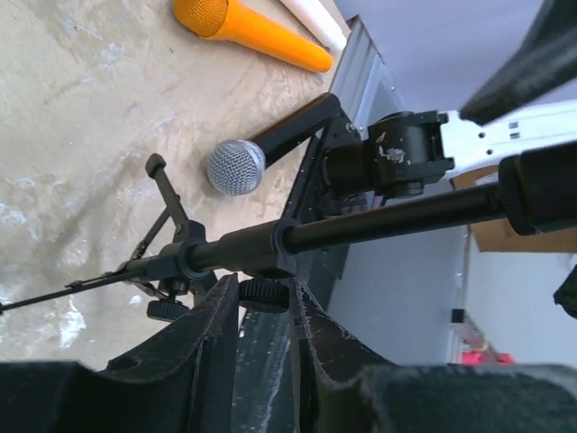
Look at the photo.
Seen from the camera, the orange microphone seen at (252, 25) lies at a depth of 377 millimeters.
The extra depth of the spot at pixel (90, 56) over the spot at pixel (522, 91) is 223 millimeters.
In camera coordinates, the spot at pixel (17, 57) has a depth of 251 millimeters.
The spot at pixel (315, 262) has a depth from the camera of 459 millimeters.
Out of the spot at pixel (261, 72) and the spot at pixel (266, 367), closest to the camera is the spot at pixel (266, 367).
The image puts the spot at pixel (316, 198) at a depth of 467 millimeters.
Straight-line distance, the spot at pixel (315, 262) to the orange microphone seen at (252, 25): 262 millimeters.
